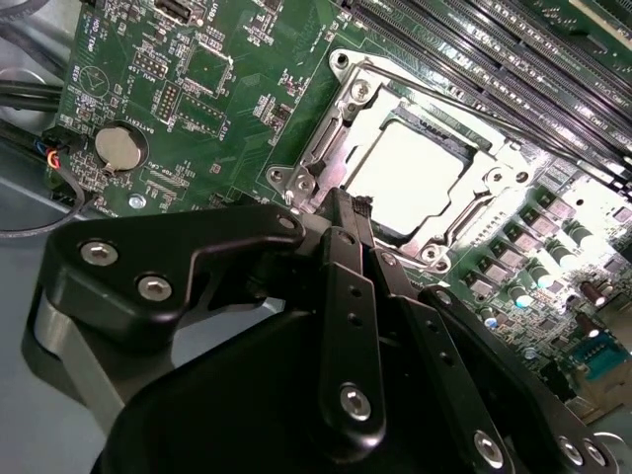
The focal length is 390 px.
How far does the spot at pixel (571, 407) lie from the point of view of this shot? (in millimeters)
Around 211 millimeters
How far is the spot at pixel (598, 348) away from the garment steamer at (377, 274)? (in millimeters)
The camera can't see the garment steamer from here.
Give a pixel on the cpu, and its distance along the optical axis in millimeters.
(410, 168), 166 millimeters
